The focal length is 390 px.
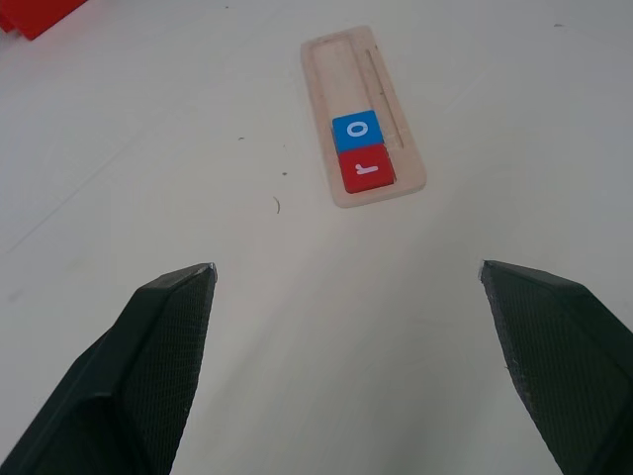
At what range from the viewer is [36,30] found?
497 millimetres

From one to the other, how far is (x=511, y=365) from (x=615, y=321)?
0.092ft

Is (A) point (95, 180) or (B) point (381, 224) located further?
(A) point (95, 180)

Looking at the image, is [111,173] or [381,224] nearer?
[381,224]

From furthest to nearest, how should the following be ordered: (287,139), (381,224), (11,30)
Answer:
(11,30)
(287,139)
(381,224)

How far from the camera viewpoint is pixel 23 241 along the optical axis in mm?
313

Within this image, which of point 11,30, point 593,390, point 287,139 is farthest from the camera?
point 11,30

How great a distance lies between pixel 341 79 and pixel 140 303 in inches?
11.88

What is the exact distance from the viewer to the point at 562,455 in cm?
7.0

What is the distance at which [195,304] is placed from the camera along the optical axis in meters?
0.09

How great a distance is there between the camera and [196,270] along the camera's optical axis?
93 mm

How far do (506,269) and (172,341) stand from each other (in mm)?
76

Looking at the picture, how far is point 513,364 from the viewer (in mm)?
88

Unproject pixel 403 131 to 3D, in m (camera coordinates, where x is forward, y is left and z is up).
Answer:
(0.291, -0.062, 0.078)

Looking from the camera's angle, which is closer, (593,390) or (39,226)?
(593,390)

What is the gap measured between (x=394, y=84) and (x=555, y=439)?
0.964 ft

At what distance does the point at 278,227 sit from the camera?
270 mm

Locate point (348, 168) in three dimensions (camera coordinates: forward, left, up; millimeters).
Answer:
(270, -20, 47)

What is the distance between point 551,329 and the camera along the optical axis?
7.4cm

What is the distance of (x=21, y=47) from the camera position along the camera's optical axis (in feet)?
1.61

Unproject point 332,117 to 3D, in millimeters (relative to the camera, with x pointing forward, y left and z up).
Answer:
(311, -10, 95)

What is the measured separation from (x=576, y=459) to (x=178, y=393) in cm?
7.3

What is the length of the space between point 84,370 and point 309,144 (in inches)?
10.23
